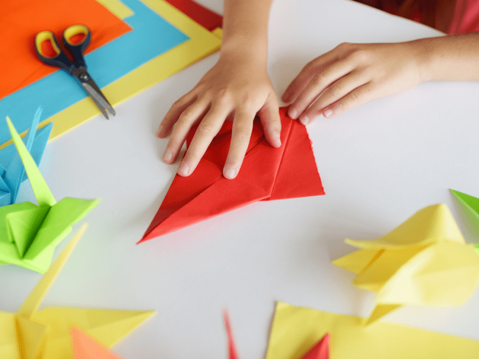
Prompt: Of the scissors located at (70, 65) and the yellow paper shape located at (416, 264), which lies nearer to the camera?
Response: Looks like the yellow paper shape.

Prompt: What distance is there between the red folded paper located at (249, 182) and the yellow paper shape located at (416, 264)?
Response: My estimate is 6.4 in.

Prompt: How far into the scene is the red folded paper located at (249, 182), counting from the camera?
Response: Roughly 15.9 in from the viewpoint.

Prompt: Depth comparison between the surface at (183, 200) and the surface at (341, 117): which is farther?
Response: Probably the surface at (341, 117).

